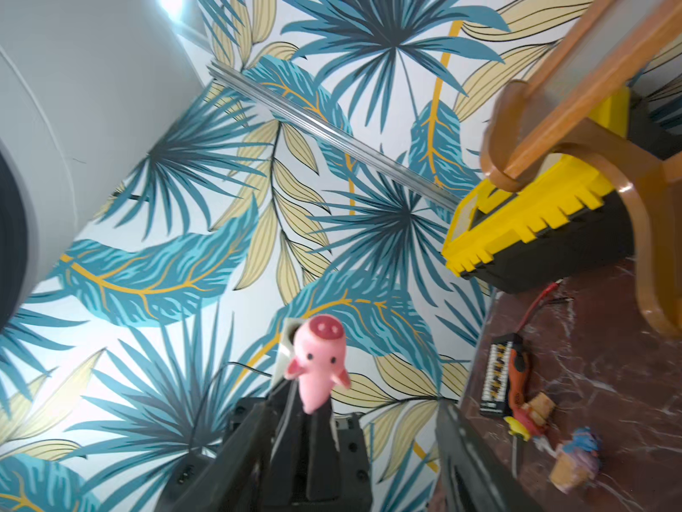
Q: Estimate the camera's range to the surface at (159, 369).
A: Roughly 652 mm
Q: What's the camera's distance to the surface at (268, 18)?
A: Roughly 629 mm
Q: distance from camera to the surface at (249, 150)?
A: Roughly 796 mm
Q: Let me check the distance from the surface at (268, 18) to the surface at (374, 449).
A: Roughly 931 mm
